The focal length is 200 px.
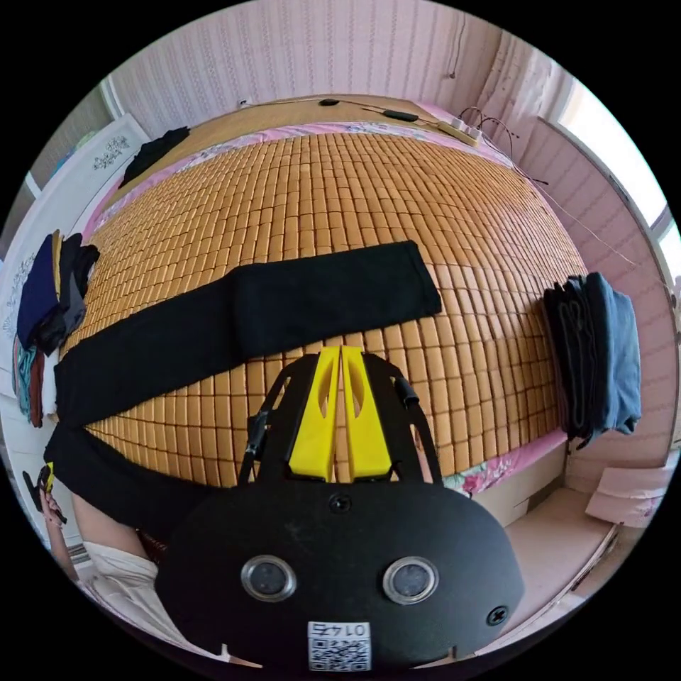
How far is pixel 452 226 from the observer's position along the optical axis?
0.299m

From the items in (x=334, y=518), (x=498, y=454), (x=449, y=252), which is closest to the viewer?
(x=334, y=518)

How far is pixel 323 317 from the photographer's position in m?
0.238

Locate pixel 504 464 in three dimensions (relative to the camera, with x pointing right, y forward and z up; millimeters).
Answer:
(242, 206, -175)

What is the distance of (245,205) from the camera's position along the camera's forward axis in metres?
0.312

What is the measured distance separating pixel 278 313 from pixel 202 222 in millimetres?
315

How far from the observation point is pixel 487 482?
0.210 m

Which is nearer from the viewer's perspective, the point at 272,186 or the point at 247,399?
the point at 247,399

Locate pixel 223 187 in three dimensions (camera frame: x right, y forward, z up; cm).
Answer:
(-28.4, 33.3, 38.1)

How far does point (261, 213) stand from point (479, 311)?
1.343 ft

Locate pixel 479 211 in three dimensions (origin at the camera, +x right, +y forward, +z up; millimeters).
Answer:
(305, 318, 302)

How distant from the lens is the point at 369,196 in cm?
31.3

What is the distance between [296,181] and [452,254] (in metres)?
0.339

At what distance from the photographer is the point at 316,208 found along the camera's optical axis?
30.1 cm

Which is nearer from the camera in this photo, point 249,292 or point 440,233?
point 249,292

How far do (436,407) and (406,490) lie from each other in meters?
0.207

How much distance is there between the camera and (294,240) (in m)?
0.282

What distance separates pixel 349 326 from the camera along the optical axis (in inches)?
9.44

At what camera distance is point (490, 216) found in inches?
12.45

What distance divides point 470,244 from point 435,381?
0.265 m

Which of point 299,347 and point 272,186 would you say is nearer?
point 299,347

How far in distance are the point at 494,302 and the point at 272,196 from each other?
44.6cm

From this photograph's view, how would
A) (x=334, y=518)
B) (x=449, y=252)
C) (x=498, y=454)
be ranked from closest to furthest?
1. (x=334, y=518)
2. (x=498, y=454)
3. (x=449, y=252)
